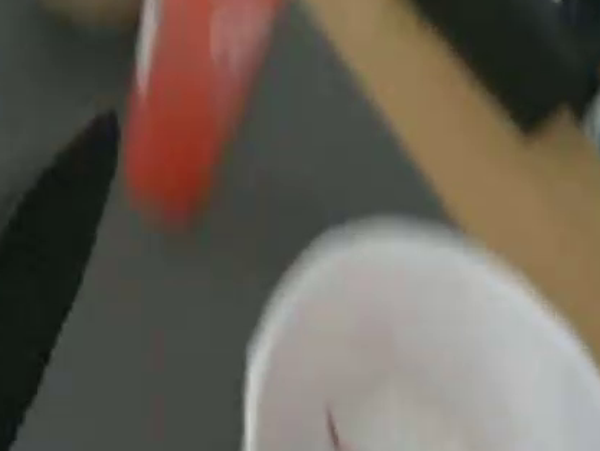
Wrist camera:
Of pixel (89, 16) and pixel (515, 19), the one with the larger depth is pixel (515, 19).
The camera sees pixel (452, 149) at a depth of 24.6 inches.
In this photo, of pixel (353, 213) and pixel (242, 28), the more distant one is pixel (353, 213).
Pixel (243, 277) sits 18.2 inches from the camera.
Pixel (515, 19) and pixel (353, 213) are 9.8 inches apart.
Measured from the camera, pixel (17, 131) is 17.8 inches away.
Measured point to point, pixel (89, 16) and pixel (243, 277) are 7.8 inches apart.
